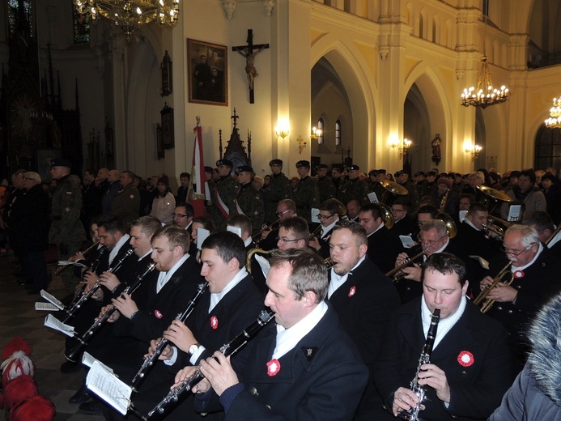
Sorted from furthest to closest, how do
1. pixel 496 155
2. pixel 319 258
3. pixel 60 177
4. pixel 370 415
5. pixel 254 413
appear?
pixel 496 155 > pixel 60 177 > pixel 370 415 > pixel 319 258 > pixel 254 413

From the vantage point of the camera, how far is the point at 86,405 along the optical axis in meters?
3.95

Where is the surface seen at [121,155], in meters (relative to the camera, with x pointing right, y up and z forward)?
(-5.37, 1.84, 16.33)

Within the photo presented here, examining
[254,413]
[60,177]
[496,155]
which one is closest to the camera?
[254,413]

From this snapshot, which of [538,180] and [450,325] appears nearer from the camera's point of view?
[450,325]

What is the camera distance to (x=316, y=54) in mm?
14812

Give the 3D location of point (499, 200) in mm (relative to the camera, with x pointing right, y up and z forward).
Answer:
(3176, 146, 7020)

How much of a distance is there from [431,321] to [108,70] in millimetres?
18075

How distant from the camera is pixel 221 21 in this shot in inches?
514

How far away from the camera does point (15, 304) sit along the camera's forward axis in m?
6.98

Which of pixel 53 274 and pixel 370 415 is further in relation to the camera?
pixel 53 274

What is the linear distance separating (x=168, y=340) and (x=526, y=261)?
9.23ft

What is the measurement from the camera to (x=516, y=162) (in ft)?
84.3

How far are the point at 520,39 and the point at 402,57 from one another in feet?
39.3

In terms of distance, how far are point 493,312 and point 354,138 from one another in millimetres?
14252

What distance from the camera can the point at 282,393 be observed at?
2178 millimetres

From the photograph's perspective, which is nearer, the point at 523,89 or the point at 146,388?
the point at 146,388

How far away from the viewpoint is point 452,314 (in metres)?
2.65

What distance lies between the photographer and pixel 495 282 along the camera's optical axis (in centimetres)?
374

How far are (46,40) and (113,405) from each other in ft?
67.2

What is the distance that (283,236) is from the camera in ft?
14.9

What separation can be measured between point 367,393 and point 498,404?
2.80 ft

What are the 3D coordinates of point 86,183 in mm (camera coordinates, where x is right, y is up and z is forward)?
(-4621, 645, 11531)
